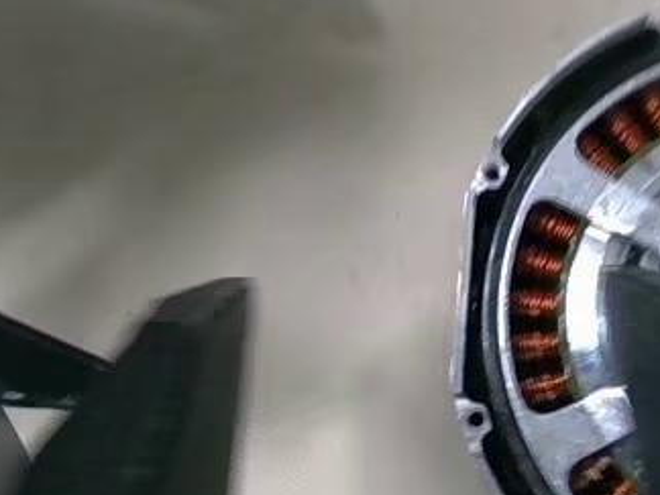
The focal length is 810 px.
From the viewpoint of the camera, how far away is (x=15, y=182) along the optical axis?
16.5 cm

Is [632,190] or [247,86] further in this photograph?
[247,86]

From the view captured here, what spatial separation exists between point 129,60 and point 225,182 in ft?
0.11

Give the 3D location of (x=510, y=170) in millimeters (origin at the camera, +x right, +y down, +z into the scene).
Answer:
(25, -11, 110)

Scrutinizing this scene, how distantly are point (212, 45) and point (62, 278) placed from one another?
0.185ft

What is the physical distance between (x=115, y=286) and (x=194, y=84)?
4.4cm

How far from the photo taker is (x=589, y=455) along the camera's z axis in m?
0.11

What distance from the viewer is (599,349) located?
0.10 m

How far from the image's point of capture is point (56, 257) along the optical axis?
0.16 meters

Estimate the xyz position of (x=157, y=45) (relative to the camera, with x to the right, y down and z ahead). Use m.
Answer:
(-0.035, -0.042, 0.164)

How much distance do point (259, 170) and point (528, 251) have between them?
0.225ft

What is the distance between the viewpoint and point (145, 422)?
6.8 centimetres

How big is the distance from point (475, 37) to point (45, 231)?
0.314ft

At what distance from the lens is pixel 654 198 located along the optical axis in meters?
0.10

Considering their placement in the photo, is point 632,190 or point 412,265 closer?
point 632,190

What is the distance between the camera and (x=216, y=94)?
16.3cm

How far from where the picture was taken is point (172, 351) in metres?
0.08

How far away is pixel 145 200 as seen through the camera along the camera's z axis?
0.16 metres

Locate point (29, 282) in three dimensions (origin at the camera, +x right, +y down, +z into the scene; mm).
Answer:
(-61, 7, 163)
